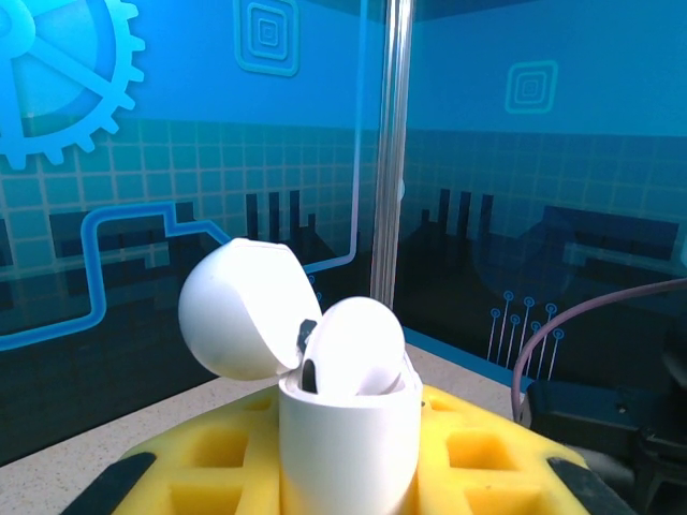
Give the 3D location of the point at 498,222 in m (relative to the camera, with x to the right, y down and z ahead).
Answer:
(0.269, -0.059, 0.723)

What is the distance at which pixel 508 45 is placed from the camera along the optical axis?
659 millimetres

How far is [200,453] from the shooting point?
0.211 ft

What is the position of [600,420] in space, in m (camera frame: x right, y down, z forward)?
(0.134, 0.085, 0.216)

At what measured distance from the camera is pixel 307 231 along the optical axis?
0.76 meters

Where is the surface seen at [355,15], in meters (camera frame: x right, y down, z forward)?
(0.022, -0.425, 0.731)

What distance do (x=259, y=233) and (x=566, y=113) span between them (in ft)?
1.67

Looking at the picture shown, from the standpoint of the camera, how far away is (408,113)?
0.81 meters

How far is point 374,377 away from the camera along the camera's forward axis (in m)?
0.06

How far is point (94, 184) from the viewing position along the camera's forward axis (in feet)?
1.66

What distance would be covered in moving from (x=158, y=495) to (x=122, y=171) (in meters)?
0.55

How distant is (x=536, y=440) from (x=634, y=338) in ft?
2.22

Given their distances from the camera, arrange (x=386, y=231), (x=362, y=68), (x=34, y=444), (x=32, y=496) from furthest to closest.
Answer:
(x=386, y=231)
(x=362, y=68)
(x=34, y=444)
(x=32, y=496)

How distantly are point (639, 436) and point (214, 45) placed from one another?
61.9 centimetres

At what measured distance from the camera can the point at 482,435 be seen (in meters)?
0.07

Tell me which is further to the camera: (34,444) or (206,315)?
(34,444)

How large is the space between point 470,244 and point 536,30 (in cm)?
35.4

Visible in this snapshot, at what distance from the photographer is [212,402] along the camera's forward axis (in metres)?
0.62

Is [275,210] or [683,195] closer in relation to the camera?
[683,195]

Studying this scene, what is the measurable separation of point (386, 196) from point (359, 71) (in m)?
0.24

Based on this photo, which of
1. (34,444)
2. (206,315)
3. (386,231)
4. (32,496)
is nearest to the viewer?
(206,315)

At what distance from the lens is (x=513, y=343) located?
2.434 feet
